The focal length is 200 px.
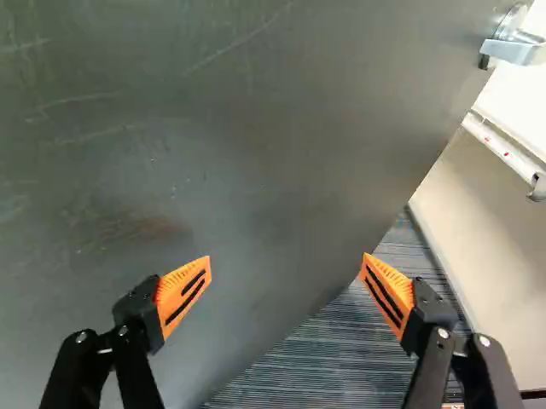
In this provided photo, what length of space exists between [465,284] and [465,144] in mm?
761

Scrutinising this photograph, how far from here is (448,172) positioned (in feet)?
3.946

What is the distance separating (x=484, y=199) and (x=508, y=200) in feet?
0.366

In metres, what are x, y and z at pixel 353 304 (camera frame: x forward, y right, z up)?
(1.005, 0.366, -0.456)

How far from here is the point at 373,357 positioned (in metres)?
0.861

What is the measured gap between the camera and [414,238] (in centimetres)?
128.7

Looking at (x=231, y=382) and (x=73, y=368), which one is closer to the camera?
(x=73, y=368)

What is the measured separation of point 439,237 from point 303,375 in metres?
1.055

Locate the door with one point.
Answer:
[256,128]

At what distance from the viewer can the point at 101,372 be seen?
10.2 centimetres

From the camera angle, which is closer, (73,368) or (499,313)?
(73,368)

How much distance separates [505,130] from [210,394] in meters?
1.499

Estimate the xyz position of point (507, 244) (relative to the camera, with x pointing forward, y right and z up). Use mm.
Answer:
(836, 970, -136)

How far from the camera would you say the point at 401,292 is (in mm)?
125

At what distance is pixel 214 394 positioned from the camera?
29.90 inches

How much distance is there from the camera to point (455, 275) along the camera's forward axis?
3.429 ft

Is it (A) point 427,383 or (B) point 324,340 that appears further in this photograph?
(B) point 324,340

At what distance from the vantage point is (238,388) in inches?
30.67
